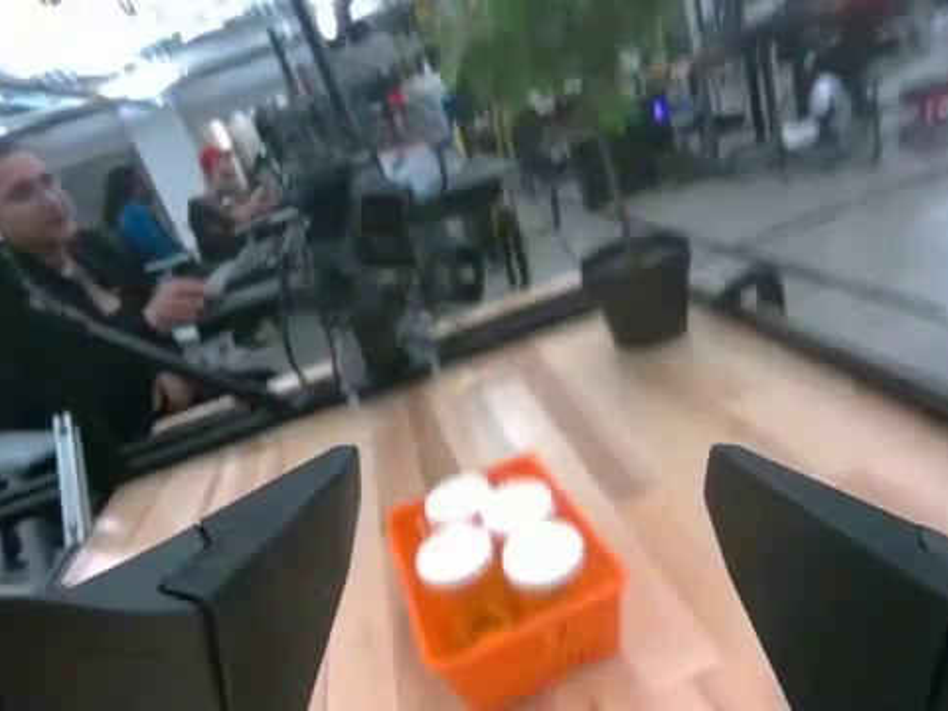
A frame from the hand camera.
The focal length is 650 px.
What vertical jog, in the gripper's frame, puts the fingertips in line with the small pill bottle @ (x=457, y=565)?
down by 17.9 cm
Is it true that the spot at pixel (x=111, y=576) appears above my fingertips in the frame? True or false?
false
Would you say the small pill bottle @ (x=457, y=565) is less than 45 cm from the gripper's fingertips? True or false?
true
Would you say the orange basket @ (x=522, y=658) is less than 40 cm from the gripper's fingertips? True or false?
true
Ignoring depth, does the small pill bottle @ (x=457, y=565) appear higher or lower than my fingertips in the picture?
lower
